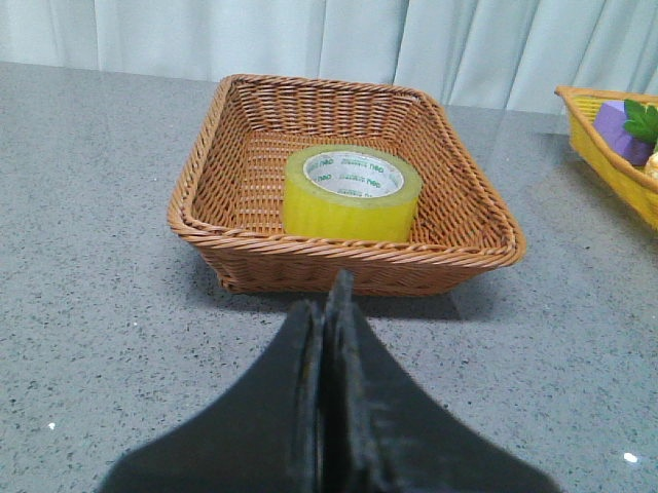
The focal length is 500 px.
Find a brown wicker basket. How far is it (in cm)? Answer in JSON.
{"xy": [263, 117], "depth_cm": 59.1}
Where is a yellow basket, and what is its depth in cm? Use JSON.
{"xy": [635, 189], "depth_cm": 49.8}
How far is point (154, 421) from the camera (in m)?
0.27
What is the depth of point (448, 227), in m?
0.43
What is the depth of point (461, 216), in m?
0.42
